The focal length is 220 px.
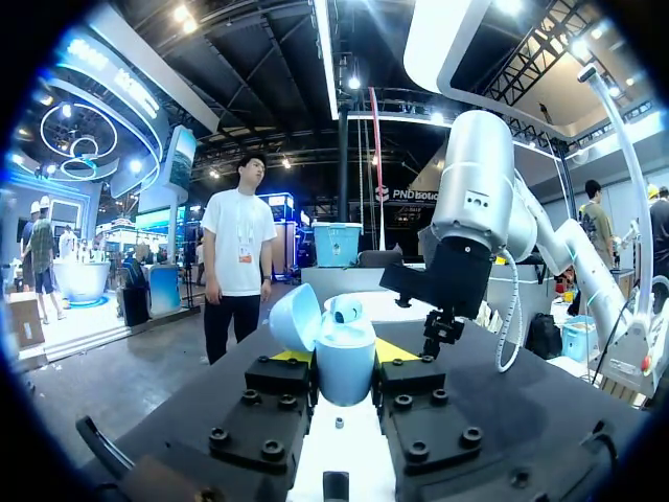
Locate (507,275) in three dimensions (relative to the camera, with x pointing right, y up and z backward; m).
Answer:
(1.496, -0.180, -1.615)

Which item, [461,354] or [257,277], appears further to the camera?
[257,277]

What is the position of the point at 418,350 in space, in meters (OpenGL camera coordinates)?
(0.164, -0.211, -0.438)

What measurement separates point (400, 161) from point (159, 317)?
6101 mm

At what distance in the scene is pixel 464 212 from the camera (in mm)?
194

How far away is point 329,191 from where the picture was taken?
229.32 inches

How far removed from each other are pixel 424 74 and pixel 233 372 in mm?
3093

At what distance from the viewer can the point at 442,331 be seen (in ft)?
0.621

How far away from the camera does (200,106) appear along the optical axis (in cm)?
235.0

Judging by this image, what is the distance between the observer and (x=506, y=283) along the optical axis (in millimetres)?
1614

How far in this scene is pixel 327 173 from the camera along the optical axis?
227.38 inches

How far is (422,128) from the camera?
3942 millimetres

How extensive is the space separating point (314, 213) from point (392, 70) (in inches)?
162.00

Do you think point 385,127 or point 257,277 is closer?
point 257,277

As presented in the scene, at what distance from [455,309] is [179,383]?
1.783 meters

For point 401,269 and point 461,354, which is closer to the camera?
point 401,269

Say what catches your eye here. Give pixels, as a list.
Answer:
- case (345, 366)

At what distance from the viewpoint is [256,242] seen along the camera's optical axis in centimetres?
120.3
